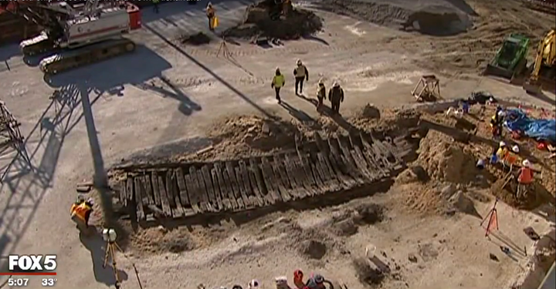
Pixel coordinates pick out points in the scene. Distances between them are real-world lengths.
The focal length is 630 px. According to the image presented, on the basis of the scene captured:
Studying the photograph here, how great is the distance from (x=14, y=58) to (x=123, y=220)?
10425mm

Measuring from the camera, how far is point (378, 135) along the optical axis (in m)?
19.6

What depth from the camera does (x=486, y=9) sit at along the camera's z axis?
1100 inches

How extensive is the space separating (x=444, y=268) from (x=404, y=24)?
14.5 m

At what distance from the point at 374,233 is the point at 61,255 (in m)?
7.75

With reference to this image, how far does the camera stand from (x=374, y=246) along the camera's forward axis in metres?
15.5

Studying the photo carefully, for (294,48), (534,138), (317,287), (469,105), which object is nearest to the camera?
(317,287)

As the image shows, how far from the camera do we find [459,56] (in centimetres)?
2416

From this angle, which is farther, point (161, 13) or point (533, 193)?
point (161, 13)

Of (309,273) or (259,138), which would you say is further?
(259,138)

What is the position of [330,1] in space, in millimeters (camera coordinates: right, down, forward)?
(2410, -6510, 28484)

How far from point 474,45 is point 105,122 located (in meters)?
14.8

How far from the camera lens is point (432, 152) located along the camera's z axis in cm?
1838

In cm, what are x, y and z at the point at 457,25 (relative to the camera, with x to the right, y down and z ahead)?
(763, -509, 2656)

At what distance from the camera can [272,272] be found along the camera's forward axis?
14766mm

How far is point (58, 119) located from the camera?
1988cm

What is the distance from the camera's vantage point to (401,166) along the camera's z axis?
18688 mm

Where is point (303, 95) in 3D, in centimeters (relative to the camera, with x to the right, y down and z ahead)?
(87, -165, 2114)

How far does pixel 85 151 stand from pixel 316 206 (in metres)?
7.00

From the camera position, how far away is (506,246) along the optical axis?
1520 cm

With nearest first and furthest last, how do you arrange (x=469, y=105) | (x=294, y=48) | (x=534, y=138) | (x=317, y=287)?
(x=317, y=287) → (x=534, y=138) → (x=469, y=105) → (x=294, y=48)

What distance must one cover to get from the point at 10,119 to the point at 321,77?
10.5 meters

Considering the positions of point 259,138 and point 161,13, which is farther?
point 161,13
